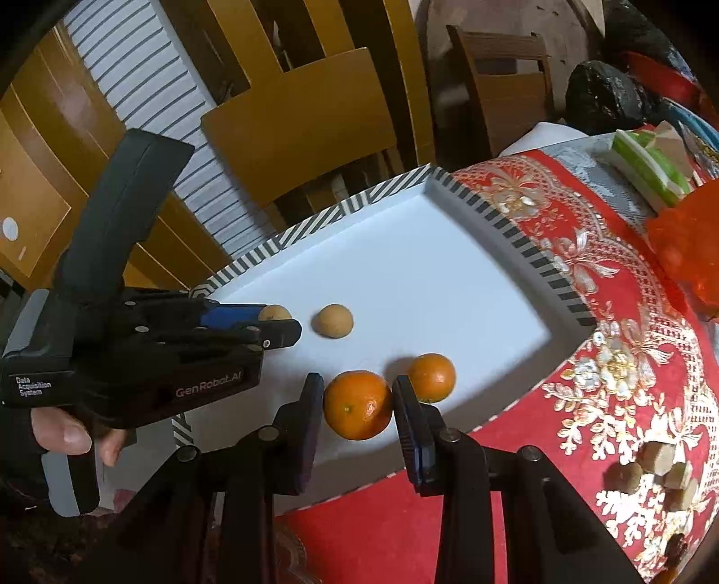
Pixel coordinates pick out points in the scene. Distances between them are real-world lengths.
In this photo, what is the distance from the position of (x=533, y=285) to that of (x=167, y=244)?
2.305 ft

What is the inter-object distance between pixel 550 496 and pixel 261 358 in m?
0.122

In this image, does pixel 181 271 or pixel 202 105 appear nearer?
pixel 202 105

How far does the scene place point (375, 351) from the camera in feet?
0.681

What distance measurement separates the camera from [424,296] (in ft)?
0.720

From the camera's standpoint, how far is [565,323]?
6.53 inches

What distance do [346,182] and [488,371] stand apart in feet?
2.745

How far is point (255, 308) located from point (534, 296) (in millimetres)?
216

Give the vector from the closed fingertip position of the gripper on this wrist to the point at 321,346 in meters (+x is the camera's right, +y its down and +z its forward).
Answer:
(-0.028, -0.007, 0.092)

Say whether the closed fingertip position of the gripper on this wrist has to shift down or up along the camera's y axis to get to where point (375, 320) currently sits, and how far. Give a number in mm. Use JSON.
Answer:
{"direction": "up", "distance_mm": 28}

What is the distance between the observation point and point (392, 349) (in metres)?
0.205

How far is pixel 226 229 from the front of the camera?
659 mm

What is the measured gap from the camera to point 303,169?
1.811 ft

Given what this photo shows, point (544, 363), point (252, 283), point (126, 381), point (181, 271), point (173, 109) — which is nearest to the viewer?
point (126, 381)

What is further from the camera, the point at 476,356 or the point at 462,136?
the point at 462,136

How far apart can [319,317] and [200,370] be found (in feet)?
0.415

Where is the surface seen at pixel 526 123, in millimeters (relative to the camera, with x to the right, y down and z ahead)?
(502, -544, 549)

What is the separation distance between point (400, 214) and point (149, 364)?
0.258 meters

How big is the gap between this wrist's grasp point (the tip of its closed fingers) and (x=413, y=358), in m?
0.080

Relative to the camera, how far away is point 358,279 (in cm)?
24.3

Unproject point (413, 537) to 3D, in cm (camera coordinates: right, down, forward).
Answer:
(3.9, 15.3, 13.5)

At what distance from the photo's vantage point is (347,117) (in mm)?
499

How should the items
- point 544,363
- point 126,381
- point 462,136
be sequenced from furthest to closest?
1. point 462,136
2. point 544,363
3. point 126,381

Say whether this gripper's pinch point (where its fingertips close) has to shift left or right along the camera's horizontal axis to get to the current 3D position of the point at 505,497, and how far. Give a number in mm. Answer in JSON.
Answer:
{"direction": "right", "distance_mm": 46}

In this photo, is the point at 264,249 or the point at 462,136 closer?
the point at 264,249

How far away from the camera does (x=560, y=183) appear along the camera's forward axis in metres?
0.244

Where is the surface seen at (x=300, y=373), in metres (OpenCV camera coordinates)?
(-0.043, 0.051, 0.214)
